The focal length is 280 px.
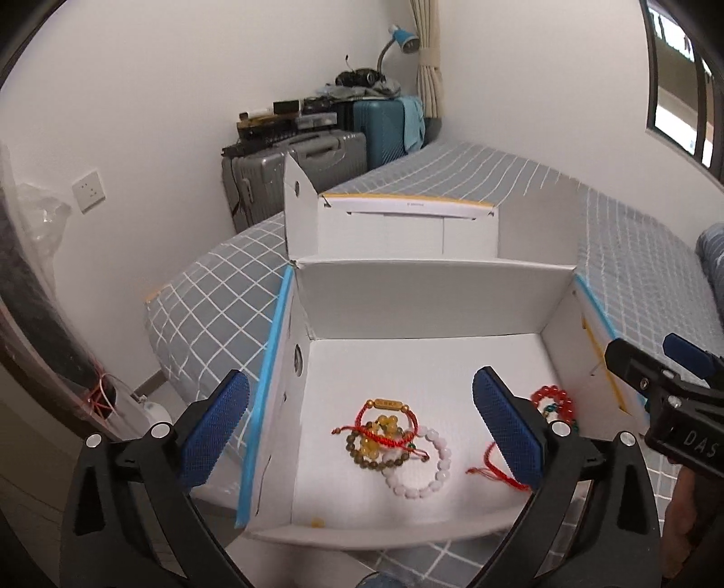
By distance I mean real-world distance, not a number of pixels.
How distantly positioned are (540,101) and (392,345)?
120.2 centimetres

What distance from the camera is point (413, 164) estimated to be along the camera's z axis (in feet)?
2.934

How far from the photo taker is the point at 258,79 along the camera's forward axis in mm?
671

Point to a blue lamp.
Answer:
(403, 40)

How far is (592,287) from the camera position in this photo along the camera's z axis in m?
0.442

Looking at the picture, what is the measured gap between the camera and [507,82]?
793mm

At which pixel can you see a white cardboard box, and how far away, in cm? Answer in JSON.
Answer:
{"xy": [430, 294], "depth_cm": 28.9}

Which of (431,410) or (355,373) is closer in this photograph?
(431,410)

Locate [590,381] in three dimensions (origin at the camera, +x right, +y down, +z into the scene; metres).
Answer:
(0.261, 0.095, 0.224)

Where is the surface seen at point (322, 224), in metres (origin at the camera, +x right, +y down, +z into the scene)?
(-0.066, -0.127, 0.473)

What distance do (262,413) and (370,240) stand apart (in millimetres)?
370

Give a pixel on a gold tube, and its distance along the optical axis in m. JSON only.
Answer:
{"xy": [388, 405], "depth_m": 0.270}

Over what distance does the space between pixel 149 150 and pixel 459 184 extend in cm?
96.1

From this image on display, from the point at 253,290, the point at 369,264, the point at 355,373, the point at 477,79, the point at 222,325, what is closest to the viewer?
the point at 369,264

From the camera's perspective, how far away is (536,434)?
6.3cm

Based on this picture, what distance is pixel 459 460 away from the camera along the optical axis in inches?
9.05

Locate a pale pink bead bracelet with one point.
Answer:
[425, 471]

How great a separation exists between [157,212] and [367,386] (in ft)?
2.611

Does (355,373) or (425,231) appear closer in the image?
(355,373)

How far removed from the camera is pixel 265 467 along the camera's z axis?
0.153 meters

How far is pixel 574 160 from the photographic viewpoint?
80.1cm
